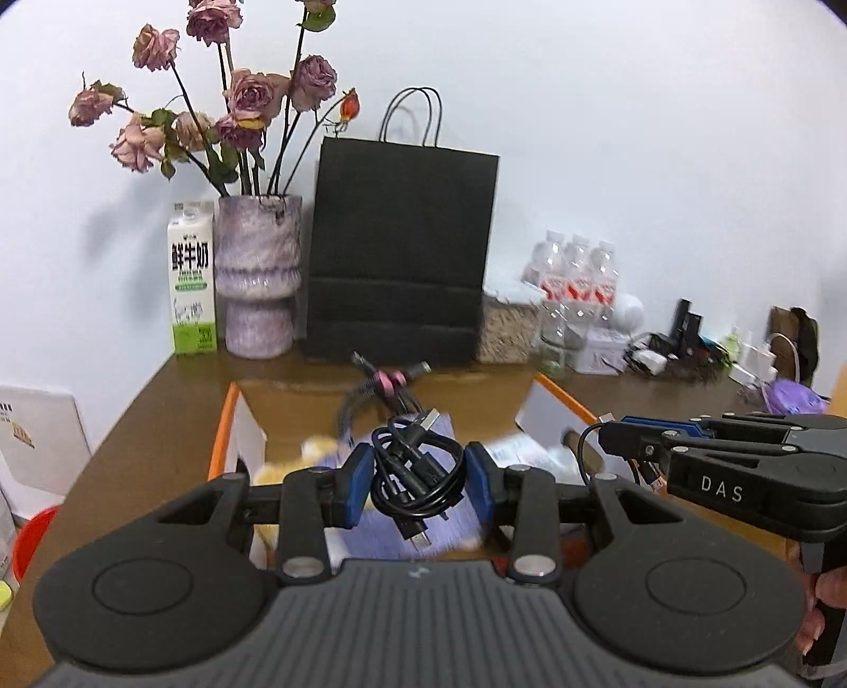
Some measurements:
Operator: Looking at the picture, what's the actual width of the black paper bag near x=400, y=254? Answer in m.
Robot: Close to 0.251 meters.
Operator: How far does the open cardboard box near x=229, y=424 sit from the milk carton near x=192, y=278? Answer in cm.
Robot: Around 33.5 centimeters.
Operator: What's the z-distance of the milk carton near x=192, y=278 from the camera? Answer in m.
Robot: Somewhere near 0.509 meters.
